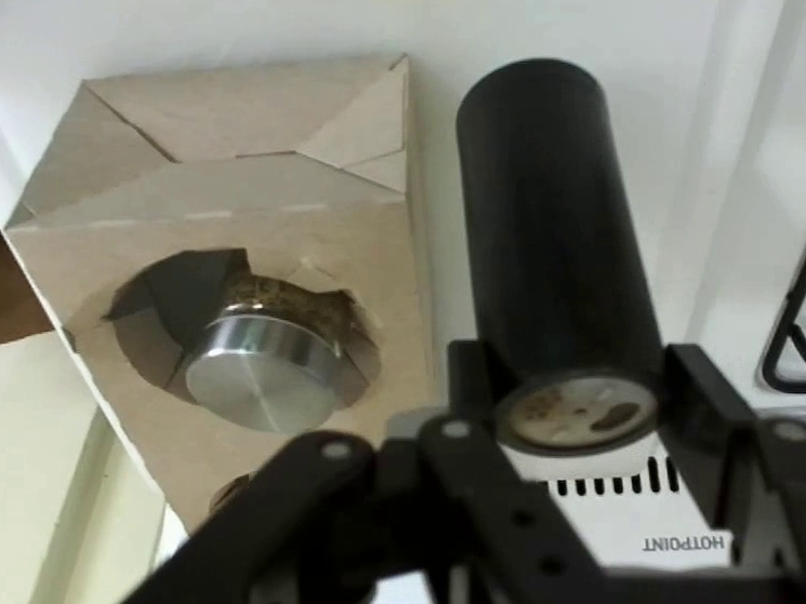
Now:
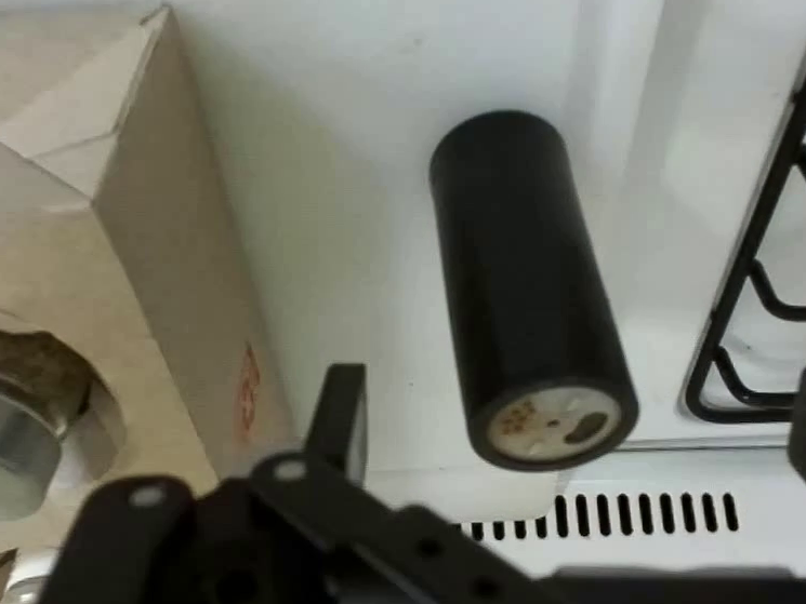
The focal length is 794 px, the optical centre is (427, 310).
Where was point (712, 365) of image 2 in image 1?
[787, 341]
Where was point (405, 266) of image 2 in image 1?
hidden
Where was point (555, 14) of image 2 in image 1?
[691, 55]
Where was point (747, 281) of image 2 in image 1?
out of view
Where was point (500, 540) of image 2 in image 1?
[600, 496]
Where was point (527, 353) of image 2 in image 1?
moved
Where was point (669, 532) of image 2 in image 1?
hidden
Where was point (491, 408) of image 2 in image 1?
moved
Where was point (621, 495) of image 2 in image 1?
hidden
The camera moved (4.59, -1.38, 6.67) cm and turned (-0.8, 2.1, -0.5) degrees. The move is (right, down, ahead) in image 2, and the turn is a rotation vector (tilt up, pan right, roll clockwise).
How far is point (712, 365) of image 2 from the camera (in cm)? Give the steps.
Same point in image 1: (787, 341)
Lens distortion: small
Without the rotation = (787, 341) rotated by (0.8, -2.1, 0.5) degrees = (752, 332)
Disparity in x = 752 - 712 = 40 px
Pixels from centre = 752 - 427 = 325 px
Depth = (focal length * move right - pixels from centre * move ahead) / disparity = (794 * 4.59 - 325 * 6.67) / 40 = (3644.46 - 2167.75) / 40 = 1476.71 / 40 = 36.9 cm
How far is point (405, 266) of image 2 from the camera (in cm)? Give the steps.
Same point in image 1: hidden, so can't triangulate
Depth: about 26.0 cm
